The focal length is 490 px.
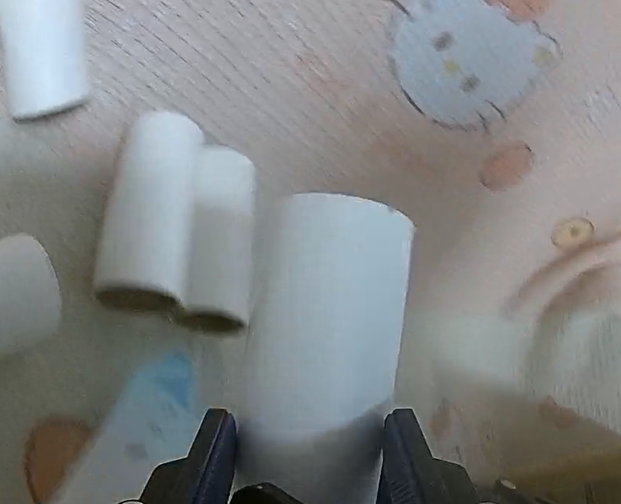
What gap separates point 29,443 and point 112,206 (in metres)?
0.116

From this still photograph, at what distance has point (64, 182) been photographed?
213 millimetres

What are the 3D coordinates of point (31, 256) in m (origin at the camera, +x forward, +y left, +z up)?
(0.181, 0.118, 0.000)

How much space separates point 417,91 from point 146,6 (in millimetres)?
205

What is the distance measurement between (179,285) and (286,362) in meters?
0.108

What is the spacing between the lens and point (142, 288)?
225mm

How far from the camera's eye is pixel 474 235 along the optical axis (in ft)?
1.717

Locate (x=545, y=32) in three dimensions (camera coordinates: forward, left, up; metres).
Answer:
(0.329, -0.186, 0.181)

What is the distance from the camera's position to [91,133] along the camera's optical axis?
0.736 ft

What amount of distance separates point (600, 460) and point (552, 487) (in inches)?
1.69

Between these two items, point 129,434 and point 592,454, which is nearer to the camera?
point 129,434

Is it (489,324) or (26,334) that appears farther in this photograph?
(489,324)

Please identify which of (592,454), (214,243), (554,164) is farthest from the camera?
(554,164)

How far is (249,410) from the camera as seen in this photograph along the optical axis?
0.395 ft

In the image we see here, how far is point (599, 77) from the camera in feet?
1.265

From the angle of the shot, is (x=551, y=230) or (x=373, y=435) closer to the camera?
(x=373, y=435)

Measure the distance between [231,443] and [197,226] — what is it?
142mm

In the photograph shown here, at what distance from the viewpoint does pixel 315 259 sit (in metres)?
0.125

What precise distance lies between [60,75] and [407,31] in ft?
0.699

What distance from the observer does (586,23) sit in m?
0.327

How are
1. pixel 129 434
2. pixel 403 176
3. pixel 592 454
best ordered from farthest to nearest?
pixel 403 176, pixel 592 454, pixel 129 434

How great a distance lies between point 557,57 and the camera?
35.6 centimetres

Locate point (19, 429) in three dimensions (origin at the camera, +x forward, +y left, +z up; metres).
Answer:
(0.159, 0.117, -0.068)
